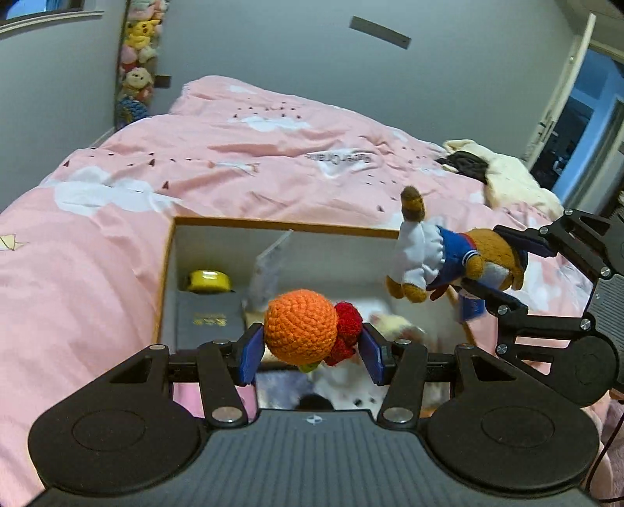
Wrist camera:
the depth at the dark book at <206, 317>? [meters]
0.290 meters
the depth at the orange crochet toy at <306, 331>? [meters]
0.137 meters
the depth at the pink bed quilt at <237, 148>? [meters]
0.579 meters
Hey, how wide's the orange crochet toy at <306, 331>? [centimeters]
4.8 centimeters
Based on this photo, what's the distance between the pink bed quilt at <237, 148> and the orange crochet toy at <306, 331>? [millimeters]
545 millimeters
